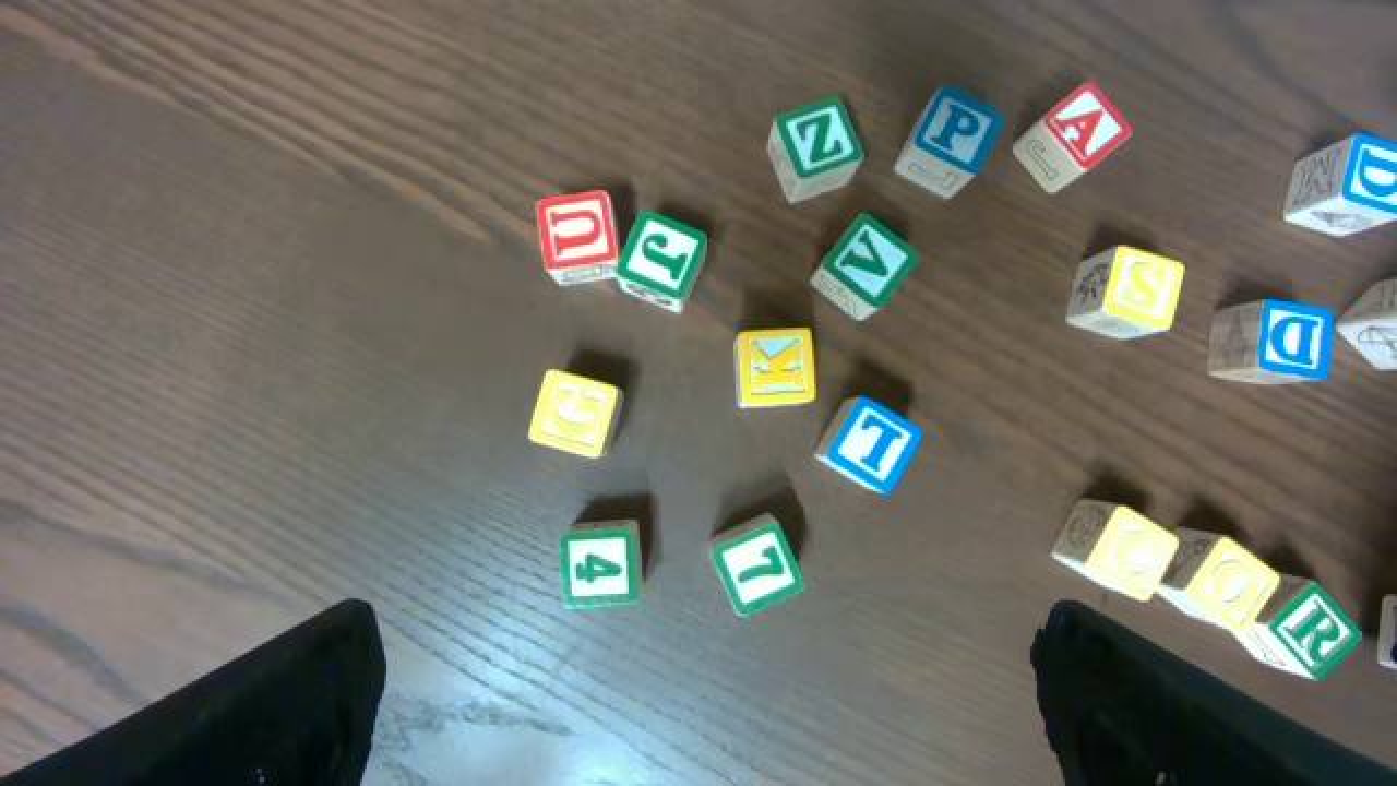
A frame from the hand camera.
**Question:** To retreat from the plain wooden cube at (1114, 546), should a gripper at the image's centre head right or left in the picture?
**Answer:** Left.

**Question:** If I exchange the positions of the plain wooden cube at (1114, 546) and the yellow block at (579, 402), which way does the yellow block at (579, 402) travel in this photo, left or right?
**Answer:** Right.

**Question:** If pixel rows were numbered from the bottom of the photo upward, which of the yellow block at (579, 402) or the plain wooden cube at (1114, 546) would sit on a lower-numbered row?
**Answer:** The plain wooden cube.

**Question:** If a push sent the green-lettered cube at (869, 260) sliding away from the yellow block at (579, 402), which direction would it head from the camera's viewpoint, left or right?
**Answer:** Right.

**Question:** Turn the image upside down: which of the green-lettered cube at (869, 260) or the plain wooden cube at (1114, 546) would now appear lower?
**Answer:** The green-lettered cube.

